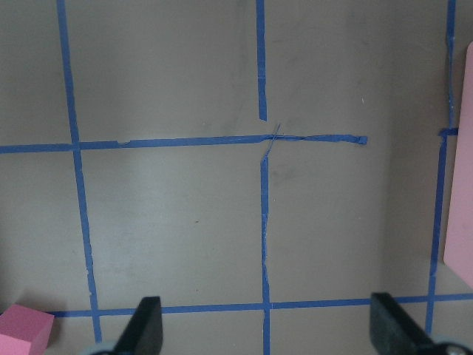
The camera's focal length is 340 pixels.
[request] Fingertips: closer than 200 millimeters to the pink cube located at (25,327)?
[reply] No
